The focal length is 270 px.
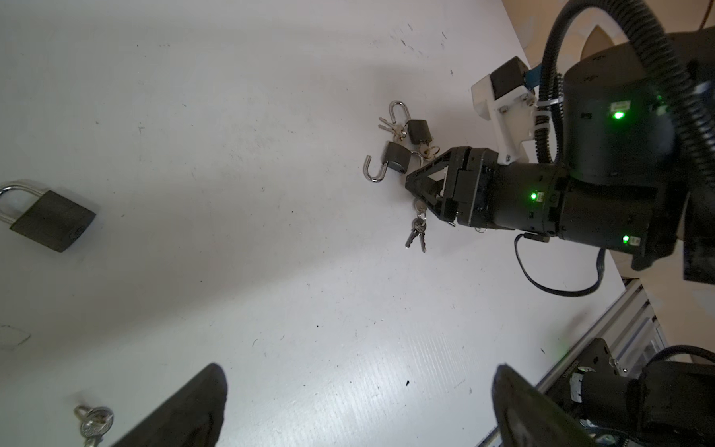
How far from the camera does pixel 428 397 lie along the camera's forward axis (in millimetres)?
279

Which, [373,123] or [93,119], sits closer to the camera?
[93,119]

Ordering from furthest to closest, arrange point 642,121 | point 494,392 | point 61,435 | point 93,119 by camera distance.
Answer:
point 93,119, point 61,435, point 642,121, point 494,392

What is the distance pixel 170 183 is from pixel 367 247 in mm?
191

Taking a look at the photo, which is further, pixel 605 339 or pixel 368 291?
pixel 605 339

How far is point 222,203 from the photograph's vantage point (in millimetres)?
245

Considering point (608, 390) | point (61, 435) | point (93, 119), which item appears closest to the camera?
point (61, 435)

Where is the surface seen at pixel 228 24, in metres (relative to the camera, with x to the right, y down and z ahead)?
(-0.138, -0.200, 0.292)

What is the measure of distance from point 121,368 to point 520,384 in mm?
251

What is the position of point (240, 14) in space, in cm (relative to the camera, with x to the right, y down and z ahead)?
(-13.0, -21.6, 30.1)

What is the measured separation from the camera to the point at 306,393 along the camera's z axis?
233 mm

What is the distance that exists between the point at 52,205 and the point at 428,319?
1.102 feet

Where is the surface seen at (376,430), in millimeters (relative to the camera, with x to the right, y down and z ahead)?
(18, 185, 250)

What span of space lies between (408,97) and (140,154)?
317 millimetres

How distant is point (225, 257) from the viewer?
0.23 m

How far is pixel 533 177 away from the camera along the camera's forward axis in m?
0.22

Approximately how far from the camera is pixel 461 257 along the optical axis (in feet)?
1.13

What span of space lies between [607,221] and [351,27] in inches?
14.07

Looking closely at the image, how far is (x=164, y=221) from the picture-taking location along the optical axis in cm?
22.3

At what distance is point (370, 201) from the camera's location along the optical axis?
12.18 inches

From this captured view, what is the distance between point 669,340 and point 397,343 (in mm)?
622

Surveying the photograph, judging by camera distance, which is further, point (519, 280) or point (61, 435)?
point (519, 280)

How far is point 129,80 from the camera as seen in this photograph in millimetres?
239
